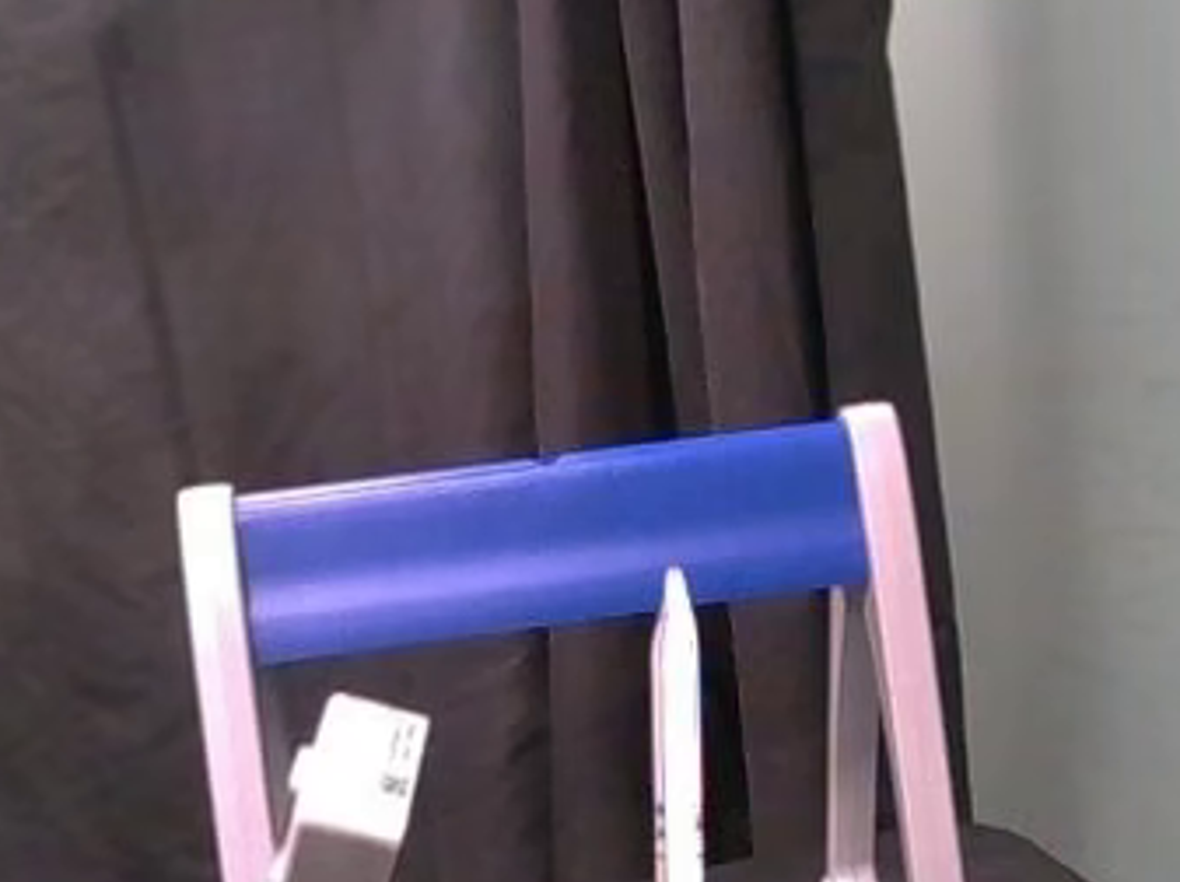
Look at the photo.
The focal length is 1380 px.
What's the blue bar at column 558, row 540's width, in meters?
0.068 m
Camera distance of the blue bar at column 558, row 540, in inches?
22.4 in
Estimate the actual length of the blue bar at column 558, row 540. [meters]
0.255 m
